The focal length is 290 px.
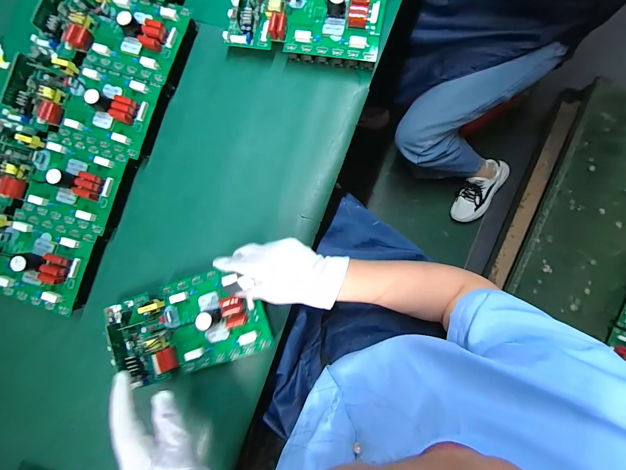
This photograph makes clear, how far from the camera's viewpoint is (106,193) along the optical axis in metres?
0.410

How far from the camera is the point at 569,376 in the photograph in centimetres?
18.3

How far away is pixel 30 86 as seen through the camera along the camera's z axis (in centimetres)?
42.1

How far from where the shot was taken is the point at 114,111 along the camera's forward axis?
40.6cm

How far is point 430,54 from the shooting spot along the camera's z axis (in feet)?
2.213

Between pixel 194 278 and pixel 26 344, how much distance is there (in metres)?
0.307

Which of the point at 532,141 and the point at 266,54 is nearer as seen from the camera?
the point at 266,54

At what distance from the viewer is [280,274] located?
355 millimetres

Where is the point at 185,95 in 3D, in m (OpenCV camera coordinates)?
(-0.200, -0.218, 0.446)

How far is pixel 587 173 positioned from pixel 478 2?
0.658 m

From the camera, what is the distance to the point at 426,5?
611 millimetres

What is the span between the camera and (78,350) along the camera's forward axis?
45.4cm

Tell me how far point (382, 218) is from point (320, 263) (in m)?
0.820

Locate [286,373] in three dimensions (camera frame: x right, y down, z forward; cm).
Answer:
(-4.4, 22.8, 47.0)

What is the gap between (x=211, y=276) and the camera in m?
0.398

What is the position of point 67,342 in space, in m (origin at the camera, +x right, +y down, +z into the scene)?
(-0.387, 0.169, 0.450)

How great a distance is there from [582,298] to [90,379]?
1236mm

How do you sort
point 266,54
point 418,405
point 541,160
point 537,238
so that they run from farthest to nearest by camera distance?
1. point 541,160
2. point 537,238
3. point 266,54
4. point 418,405

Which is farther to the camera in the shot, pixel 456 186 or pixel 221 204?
pixel 456 186

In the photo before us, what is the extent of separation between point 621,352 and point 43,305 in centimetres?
133.8

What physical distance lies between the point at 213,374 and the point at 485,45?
80.9 centimetres

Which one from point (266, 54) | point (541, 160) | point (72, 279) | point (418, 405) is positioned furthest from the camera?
point (541, 160)

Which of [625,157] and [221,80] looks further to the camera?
[625,157]
